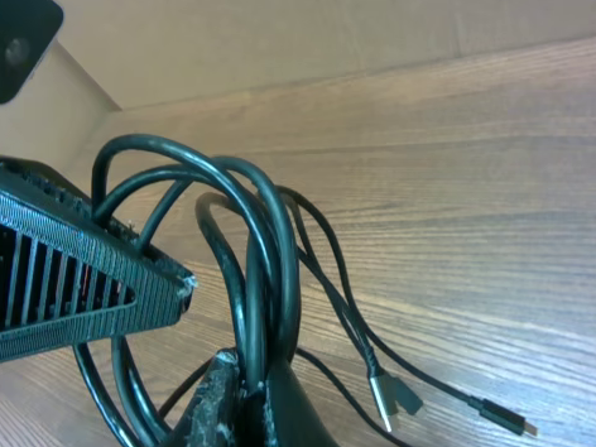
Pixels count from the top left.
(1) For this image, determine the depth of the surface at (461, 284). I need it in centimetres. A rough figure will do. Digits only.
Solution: 42
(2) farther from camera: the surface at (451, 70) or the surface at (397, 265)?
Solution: surface at (451, 70)
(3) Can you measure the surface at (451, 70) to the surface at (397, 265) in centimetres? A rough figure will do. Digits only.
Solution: 31
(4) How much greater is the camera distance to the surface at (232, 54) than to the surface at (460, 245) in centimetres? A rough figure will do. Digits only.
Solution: 30
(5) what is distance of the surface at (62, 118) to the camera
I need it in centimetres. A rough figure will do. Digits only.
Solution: 96
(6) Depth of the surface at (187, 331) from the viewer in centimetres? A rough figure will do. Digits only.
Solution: 53
